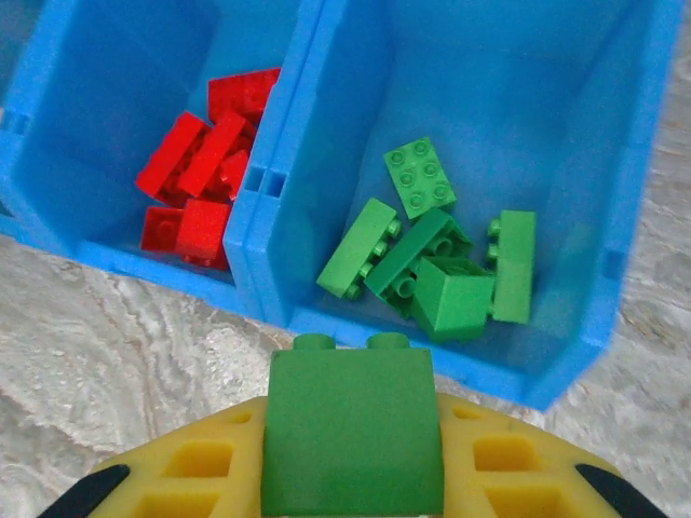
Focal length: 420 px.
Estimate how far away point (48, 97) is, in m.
0.228
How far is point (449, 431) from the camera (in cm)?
7.4
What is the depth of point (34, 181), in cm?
22.9
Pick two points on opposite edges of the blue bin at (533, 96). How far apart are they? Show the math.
Real size ≈ 14.9 cm
Edge pixels: (284, 131), (636, 210)
Size in pixels = √((636 − 284)² + (210 − 131)²) = 361 px
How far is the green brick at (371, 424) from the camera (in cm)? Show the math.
Real size ≈ 3.1 cm
Edge pixels: (266, 424), (438, 424)
Size in pixels = 438 − 266 = 172 px
Depth = focal length × real size ÷ size in pixels = 420 × 3.1 ÷ 172 = 7.6 cm
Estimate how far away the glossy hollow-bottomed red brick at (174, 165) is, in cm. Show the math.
Real size ≈ 6.3 cm
Edge pixels: (156, 198), (201, 119)
Size in pixels = √((201 − 156)² + (198 − 119)²) = 91 px
Depth = focal length × real size ÷ size in pixels = 420 × 6.3 ÷ 91 = 29.1 cm
